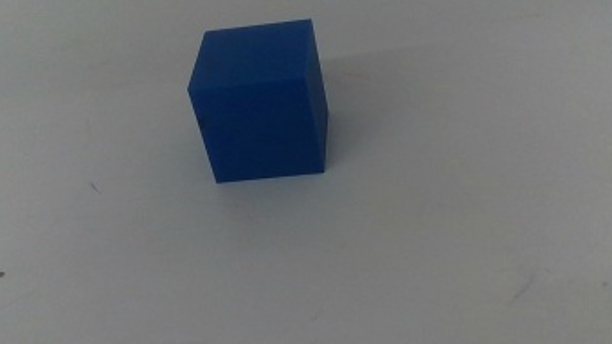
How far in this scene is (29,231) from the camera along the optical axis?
1.189ft

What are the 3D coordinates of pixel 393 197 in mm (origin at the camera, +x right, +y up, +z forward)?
(37, -11, 341)

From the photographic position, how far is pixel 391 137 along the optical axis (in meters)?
0.375

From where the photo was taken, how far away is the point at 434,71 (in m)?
0.415

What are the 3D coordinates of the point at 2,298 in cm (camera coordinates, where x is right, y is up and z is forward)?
(-12.4, -5.1, 33.0)

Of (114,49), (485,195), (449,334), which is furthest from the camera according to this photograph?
(114,49)

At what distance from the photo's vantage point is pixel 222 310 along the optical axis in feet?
0.994

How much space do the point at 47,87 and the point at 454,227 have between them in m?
0.267

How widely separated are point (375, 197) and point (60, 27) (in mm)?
291

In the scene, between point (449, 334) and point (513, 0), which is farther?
point (513, 0)

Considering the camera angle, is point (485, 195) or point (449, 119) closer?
point (485, 195)

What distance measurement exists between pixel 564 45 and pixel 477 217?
0.138m

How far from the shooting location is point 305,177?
1.186 ft

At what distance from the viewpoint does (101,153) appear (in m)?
0.404

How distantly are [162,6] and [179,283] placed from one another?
0.888 feet

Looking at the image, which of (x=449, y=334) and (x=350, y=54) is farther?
(x=350, y=54)

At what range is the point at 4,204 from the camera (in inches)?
15.06

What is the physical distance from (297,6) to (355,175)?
0.181m

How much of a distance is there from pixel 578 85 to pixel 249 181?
160mm

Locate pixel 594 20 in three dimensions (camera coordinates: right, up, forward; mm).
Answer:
(150, 78, 429)

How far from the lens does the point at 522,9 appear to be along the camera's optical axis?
45.1 cm

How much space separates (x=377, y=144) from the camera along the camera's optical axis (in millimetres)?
373

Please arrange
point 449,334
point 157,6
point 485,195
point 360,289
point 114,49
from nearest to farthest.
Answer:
point 449,334 < point 360,289 < point 485,195 < point 114,49 < point 157,6
